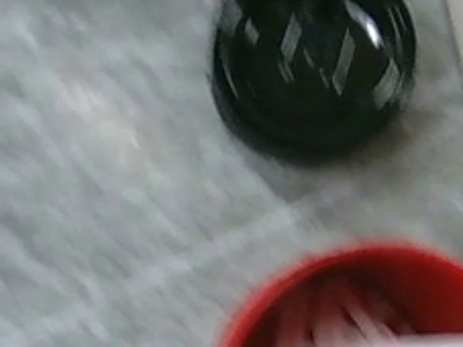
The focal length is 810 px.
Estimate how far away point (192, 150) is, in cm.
40.3
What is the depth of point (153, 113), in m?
0.40
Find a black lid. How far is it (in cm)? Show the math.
Pixel: (315, 43)
Endpoints: (213, 57), (415, 57)
Size in the image = 415 - 213 = 202 px
Actual size ≈ 8.8 cm
Depth = focal length * actual size / size in the image = 810 * 8.8 / 202 = 35.3 cm
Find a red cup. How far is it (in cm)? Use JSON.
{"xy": [429, 309], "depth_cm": 33.0}
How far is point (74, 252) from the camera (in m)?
0.40
